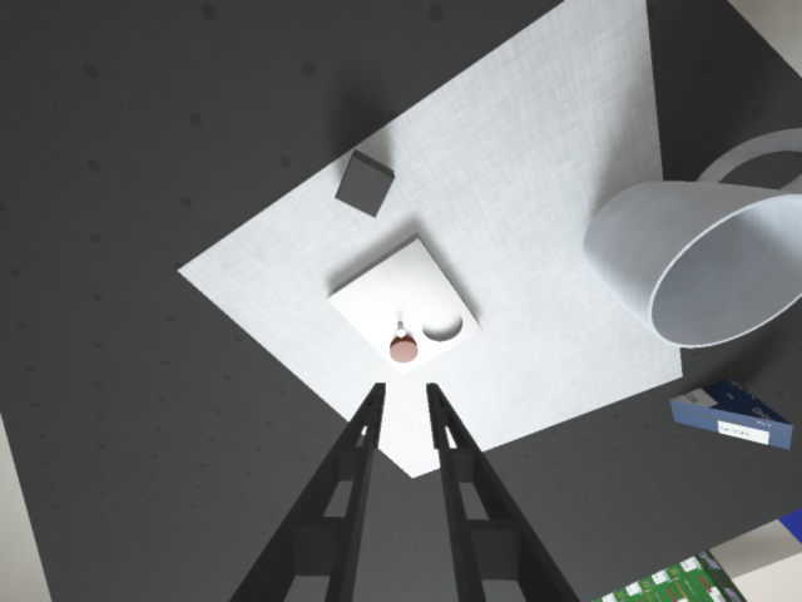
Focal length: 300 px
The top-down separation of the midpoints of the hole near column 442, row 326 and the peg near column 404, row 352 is 37 millimetres.
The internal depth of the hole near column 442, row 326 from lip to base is 7 millimetres.
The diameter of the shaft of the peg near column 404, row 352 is 24 millimetres.
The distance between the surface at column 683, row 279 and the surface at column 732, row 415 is 196 millimetres.
